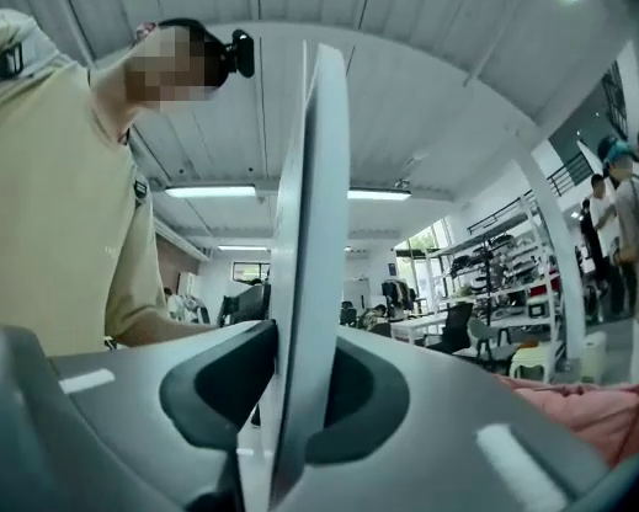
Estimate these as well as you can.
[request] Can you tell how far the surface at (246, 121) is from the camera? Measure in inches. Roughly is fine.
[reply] 58 in.
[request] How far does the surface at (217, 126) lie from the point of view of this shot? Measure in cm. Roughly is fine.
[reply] 144 cm.
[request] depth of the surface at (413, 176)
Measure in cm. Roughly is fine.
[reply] 261 cm.
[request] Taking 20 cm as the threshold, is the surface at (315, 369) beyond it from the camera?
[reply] No.
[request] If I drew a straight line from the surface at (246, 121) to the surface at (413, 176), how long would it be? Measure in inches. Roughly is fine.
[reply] 97 in.
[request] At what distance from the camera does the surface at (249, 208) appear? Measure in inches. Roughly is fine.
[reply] 122 in.
